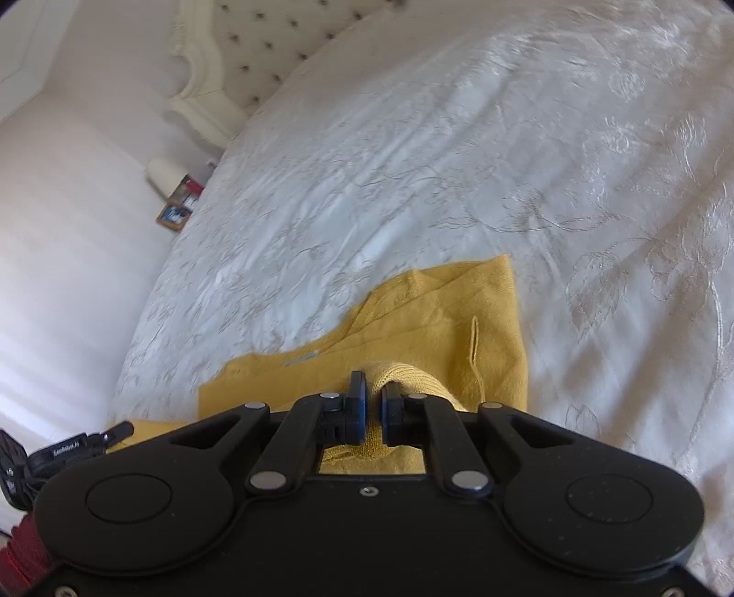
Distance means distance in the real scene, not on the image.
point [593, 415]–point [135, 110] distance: 2190 mm
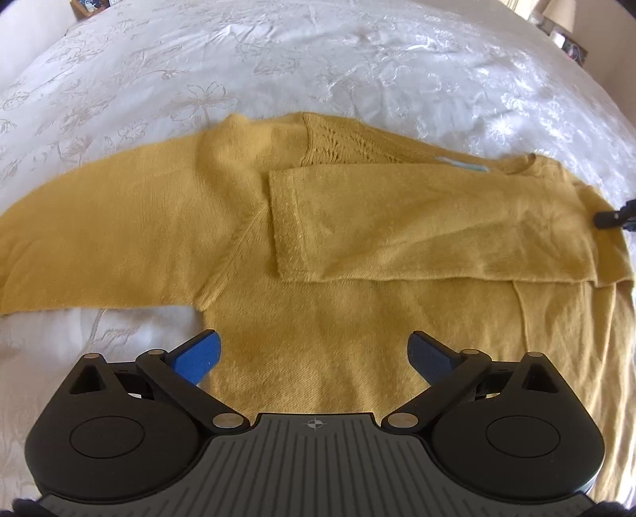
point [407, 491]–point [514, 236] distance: 216 mm
